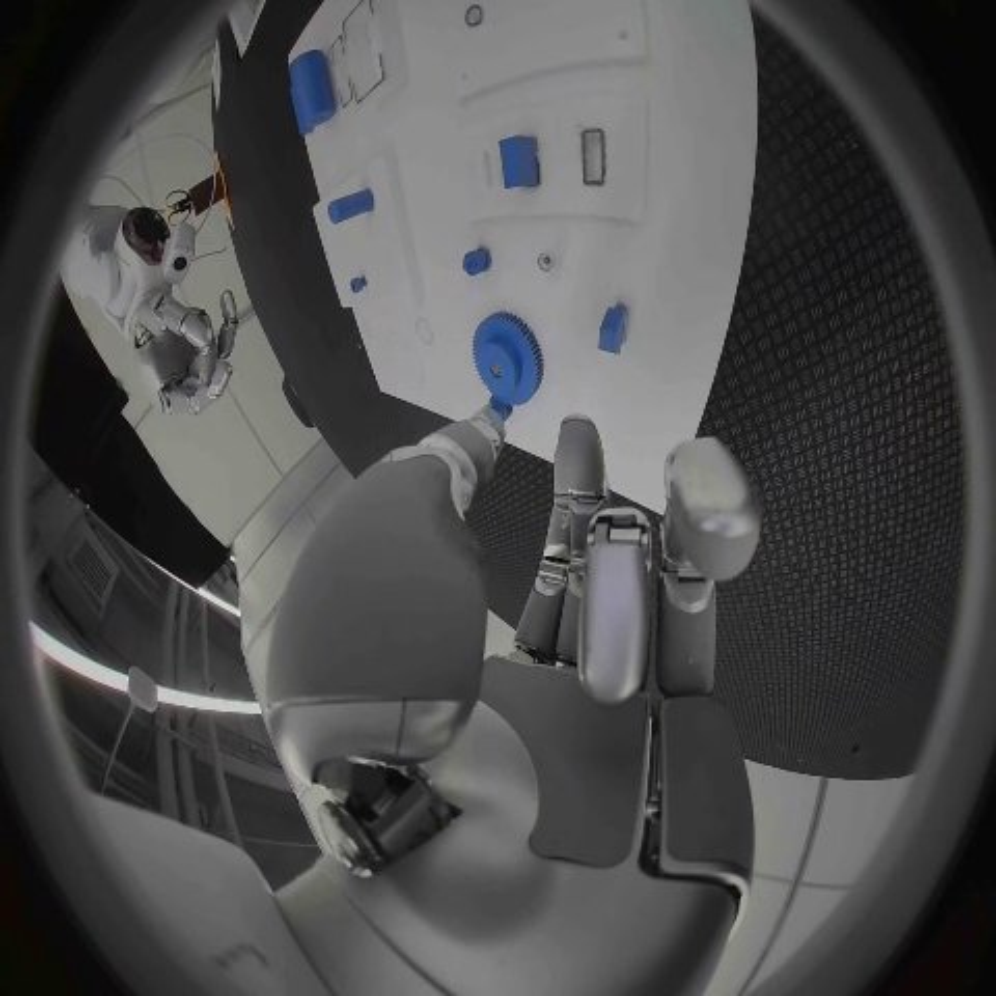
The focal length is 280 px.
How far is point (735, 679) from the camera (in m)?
0.283
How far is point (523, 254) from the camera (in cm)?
15.3
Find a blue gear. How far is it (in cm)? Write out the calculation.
Pixel: (507, 351)
Opposite edges: (479, 373), (539, 344)
Apparent span = √((539 − 479)² + (373 − 344)²) = 67 px
Actual span ≈ 4.8 cm
Distance = focal length × actual span ÷ apparent span = 280 × 4.8 ÷ 67 = 20.1 cm
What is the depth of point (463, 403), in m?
0.277
